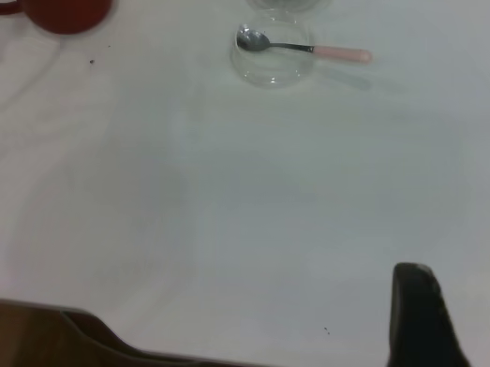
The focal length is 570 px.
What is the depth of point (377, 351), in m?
0.438
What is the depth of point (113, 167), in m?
0.517
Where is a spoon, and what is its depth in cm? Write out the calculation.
Position in the image: (250, 39)
Opposite edges: (236, 36), (367, 63)
Apparent size = √((367 − 236)² + (63 − 36)²) = 134 px
Physical size ≈ 13.5 cm
Distance from the camera = focal length × physical size / apparent size = 570 × 13.5 / 134 = 57.4 cm
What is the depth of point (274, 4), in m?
0.600
